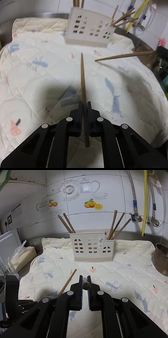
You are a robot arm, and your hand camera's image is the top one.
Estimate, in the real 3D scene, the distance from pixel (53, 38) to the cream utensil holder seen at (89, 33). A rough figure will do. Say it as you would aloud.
Fourteen centimetres.

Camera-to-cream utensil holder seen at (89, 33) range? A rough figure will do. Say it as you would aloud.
Twenty-five centimetres.

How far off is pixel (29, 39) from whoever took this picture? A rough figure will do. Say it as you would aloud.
Twenty-two centimetres.

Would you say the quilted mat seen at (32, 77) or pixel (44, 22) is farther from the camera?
Pixel (44, 22).

